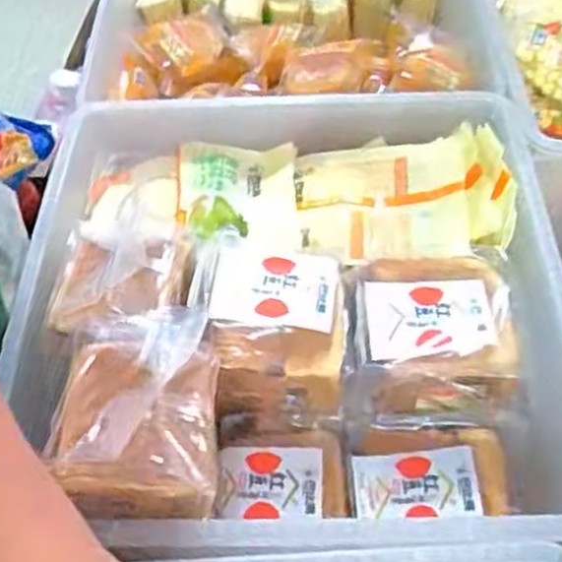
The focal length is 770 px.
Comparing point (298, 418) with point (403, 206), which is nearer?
point (298, 418)

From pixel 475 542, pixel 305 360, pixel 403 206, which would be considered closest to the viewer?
pixel 475 542

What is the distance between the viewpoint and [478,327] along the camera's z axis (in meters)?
0.42

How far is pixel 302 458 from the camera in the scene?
43.4 cm

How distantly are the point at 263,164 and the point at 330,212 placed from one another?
0.07m

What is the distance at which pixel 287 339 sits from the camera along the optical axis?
1.344 feet

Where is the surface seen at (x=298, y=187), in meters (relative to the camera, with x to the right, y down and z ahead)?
(0.012, -0.063, 0.518)

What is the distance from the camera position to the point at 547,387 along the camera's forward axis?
1.275ft

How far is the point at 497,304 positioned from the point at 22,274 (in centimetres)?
27.5

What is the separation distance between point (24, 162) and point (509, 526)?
41.8cm

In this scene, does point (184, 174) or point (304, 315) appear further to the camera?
point (184, 174)

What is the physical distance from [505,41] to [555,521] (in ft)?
1.19

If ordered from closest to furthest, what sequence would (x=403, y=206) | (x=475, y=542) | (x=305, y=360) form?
(x=475, y=542), (x=305, y=360), (x=403, y=206)

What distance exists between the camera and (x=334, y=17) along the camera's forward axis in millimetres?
692

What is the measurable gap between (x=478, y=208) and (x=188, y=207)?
0.604 ft

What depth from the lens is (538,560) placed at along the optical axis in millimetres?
332

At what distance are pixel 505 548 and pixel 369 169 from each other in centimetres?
26.5

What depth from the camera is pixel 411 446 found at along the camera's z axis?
17.21 inches

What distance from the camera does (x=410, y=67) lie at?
552 mm

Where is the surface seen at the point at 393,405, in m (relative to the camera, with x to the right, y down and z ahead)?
(0.064, 0.072, 0.444)

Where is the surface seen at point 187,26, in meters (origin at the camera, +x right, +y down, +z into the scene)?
(-0.077, -0.211, 0.631)

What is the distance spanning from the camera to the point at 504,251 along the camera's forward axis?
0.45 meters

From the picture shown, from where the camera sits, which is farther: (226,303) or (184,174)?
(184,174)
